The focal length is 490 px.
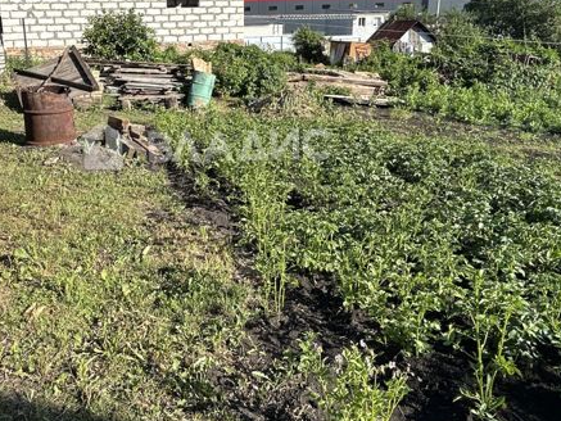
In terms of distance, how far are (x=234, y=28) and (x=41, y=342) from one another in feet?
51.2

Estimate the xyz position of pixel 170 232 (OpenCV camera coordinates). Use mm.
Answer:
(-1157, 208, 4945)

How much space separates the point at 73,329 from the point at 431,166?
500 centimetres

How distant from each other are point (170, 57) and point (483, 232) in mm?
12633

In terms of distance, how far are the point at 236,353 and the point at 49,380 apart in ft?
3.90

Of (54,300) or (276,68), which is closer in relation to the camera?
(54,300)

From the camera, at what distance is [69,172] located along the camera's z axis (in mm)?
6219

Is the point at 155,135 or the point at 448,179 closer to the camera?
the point at 448,179

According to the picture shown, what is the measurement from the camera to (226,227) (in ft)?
17.2

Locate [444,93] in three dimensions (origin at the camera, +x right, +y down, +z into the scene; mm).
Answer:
(4242, -3228, 13584)

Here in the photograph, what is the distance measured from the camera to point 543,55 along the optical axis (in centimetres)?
1616

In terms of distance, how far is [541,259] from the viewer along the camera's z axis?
4322mm

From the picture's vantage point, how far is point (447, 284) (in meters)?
3.68

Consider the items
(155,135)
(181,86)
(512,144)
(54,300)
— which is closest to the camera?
(54,300)

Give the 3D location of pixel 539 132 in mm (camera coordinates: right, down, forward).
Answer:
(5355, -1755, 11243)

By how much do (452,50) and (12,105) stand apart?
13.1m

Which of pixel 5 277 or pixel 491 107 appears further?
pixel 491 107

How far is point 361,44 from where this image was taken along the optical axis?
1843 centimetres

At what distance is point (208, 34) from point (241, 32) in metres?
1.30

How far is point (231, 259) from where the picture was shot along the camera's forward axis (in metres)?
4.54

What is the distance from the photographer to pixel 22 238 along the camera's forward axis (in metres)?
4.40

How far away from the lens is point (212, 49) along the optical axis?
16483mm

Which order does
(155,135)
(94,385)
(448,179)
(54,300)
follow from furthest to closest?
(155,135) → (448,179) → (54,300) → (94,385)
